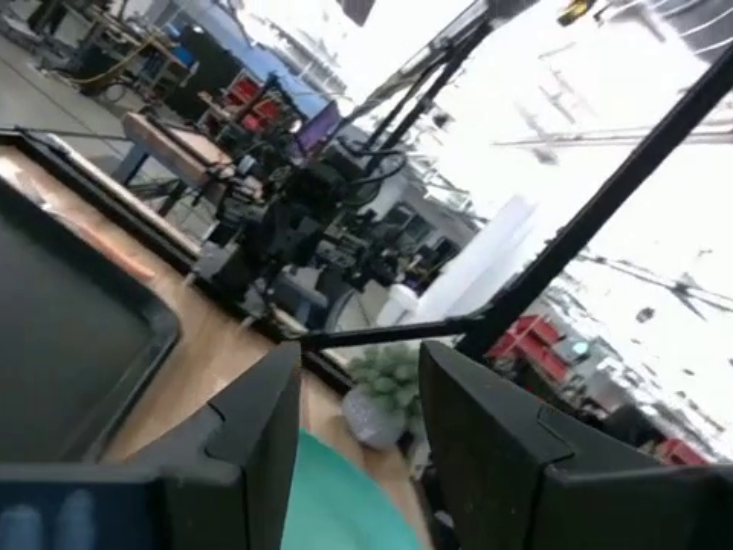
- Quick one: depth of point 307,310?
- 2.05 m
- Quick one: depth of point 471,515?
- 0.08 m
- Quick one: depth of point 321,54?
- 4.68 m
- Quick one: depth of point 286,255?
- 0.59 m
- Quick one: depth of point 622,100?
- 4.15 m
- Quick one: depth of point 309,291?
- 2.06 m
